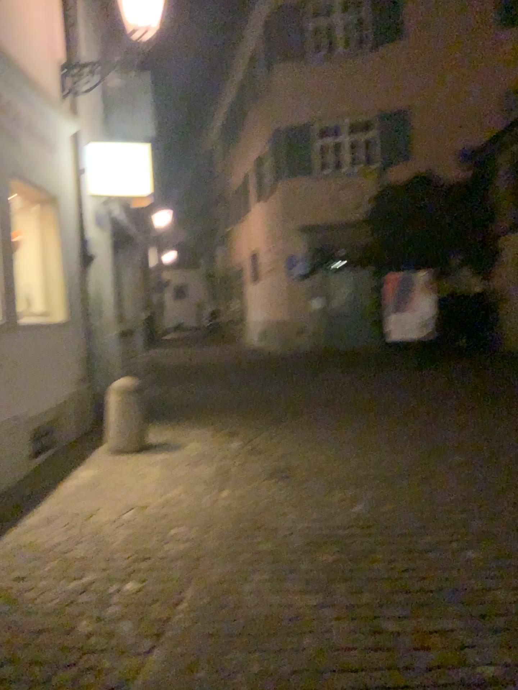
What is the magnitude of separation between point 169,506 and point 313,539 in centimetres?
114

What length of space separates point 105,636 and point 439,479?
9.94 feet

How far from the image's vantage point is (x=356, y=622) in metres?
2.59

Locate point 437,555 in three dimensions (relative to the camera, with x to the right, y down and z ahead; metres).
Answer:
(1.02, 1.24, 3.27)

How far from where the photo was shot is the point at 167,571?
10.1 feet

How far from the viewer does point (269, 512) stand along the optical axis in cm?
396

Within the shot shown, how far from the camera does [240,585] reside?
9.63 feet

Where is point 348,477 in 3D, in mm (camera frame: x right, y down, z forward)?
(739, 1145, 4711)

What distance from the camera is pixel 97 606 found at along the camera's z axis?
274 centimetres

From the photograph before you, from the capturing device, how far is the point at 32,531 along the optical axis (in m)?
3.69

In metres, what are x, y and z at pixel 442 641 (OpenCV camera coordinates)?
(0.78, 1.29, 2.44)

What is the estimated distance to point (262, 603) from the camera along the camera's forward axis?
275 centimetres

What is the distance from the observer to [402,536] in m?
3.53

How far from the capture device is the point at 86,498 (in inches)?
169
